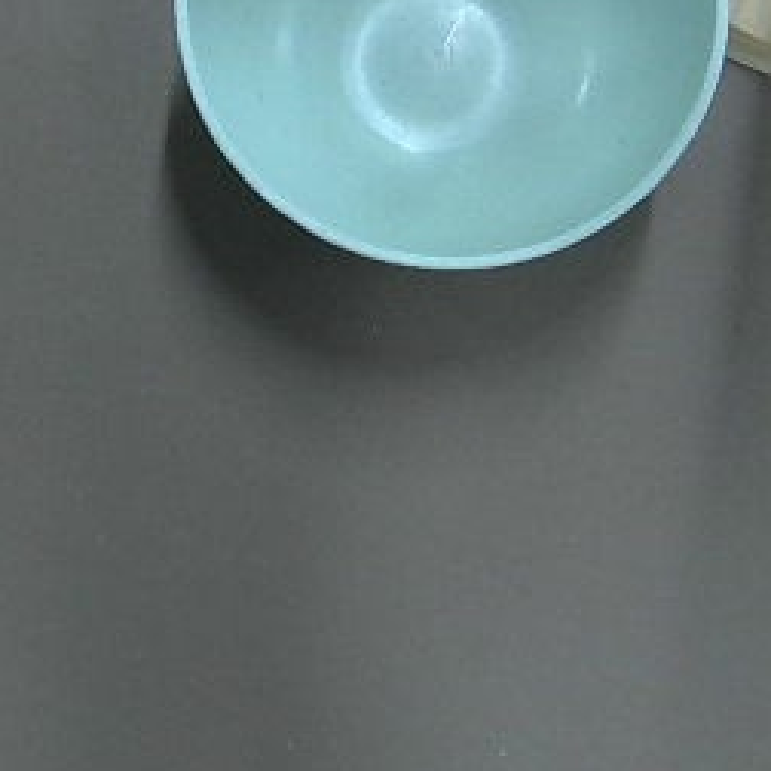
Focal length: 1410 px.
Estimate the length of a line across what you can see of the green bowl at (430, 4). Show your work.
Real span: about 13.4 cm
Edge pixels: (175, 4), (726, 4)
Apparent span = 726 - 175 = 551 px
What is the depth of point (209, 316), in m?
0.394
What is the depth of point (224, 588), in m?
0.382
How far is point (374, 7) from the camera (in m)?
0.395
